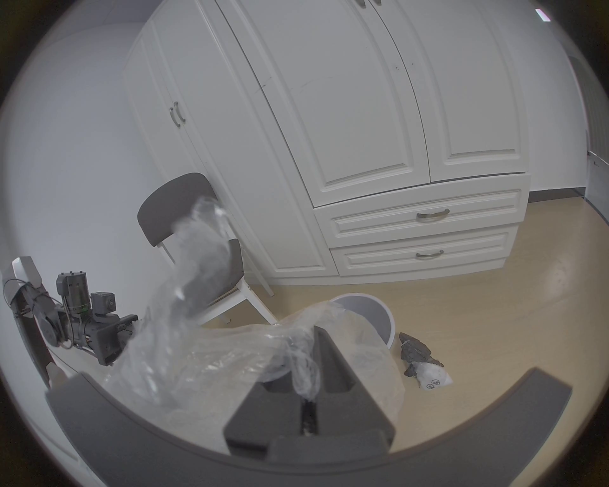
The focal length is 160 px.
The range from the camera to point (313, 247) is 71cm.
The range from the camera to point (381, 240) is 57cm.
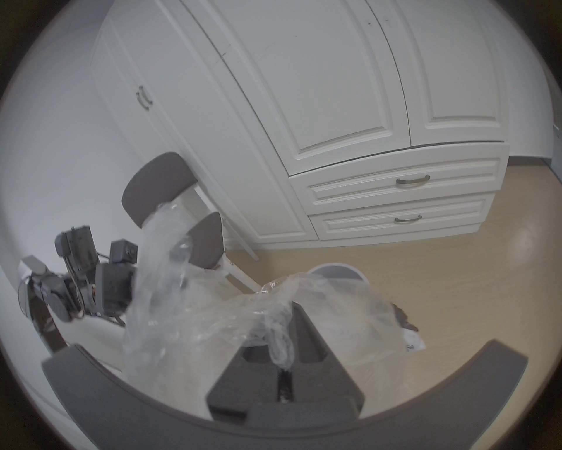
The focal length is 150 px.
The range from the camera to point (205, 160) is 57cm.
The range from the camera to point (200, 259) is 42cm.
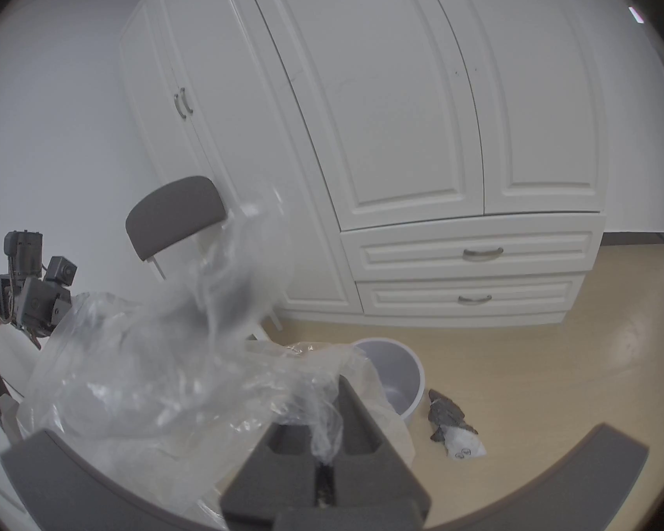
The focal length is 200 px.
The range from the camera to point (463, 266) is 52cm.
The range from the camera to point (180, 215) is 59cm.
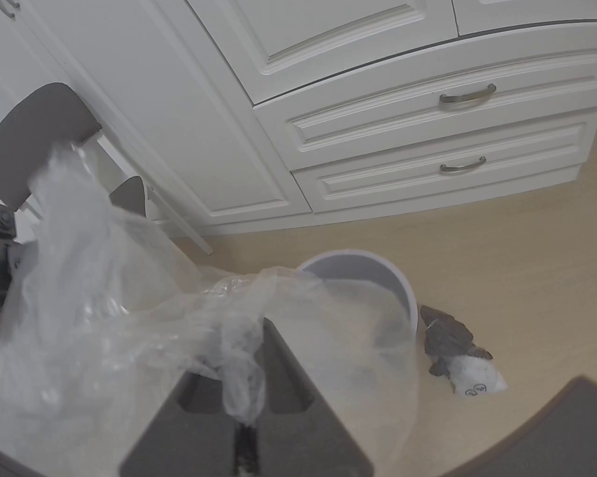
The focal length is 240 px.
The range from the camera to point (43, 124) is 34cm.
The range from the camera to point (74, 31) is 25cm.
